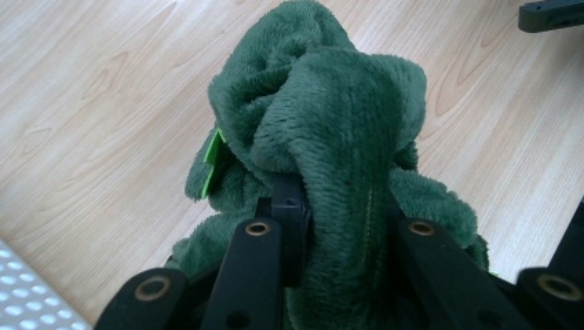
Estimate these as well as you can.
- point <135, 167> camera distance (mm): 258
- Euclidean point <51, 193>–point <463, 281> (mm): 310
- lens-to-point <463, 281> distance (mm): 53
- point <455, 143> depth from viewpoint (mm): 258
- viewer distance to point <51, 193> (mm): 254
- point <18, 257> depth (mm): 231
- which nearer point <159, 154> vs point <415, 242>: point <415, 242>
